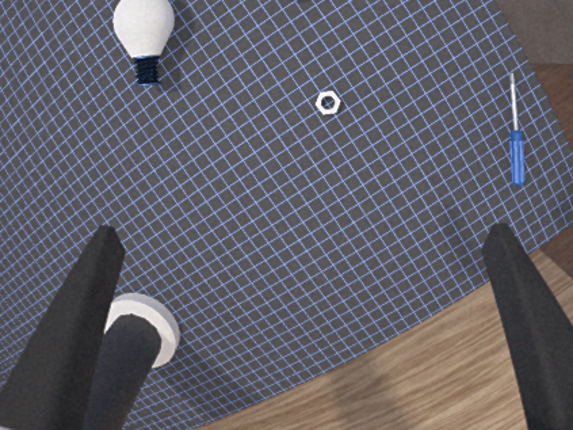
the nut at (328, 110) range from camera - 381 millimetres
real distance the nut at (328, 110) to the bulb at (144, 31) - 173 millimetres
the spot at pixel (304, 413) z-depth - 862 millimetres
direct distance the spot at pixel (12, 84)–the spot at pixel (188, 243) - 260 millimetres
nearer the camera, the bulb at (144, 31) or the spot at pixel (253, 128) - the bulb at (144, 31)
